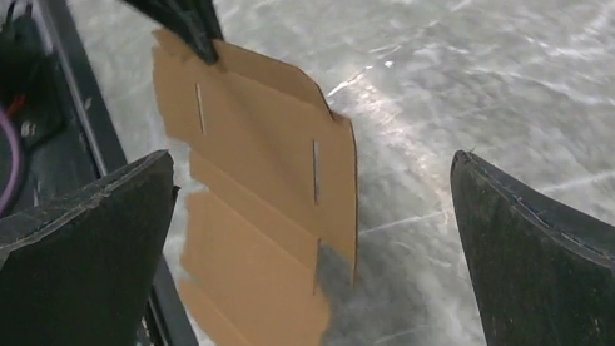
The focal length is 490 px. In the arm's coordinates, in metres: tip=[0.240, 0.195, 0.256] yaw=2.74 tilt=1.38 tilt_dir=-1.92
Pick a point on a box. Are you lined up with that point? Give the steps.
Box: at (264, 179)
Spot straight below the gripper: (410, 281)
Offset right in the picture ≈ -0.073 m
Offset up in the picture ≈ 0.047 m
Picture right, in the arm's axes = (cos(yaw), sin(yaw)) = (cos(2.74), sin(2.74)) = (-0.920, 0.391)
Picture up, in the arm's axes = (-sin(yaw), cos(yaw)) = (-0.391, -0.920)
Move = offset right × picture right + offset up × picture up = -0.073 × (-0.920, 0.391) + 0.047 × (-0.391, -0.920) = (0.049, -0.072) m
Goal = tip + move = (0.240, 0.195) + (0.049, -0.072) = (0.289, 0.123) m
Distance to move = √(0.049² + (-0.072)²) = 0.087 m
Lined up (within 0.02 m)? 0.087 ≥ 0.02, so no
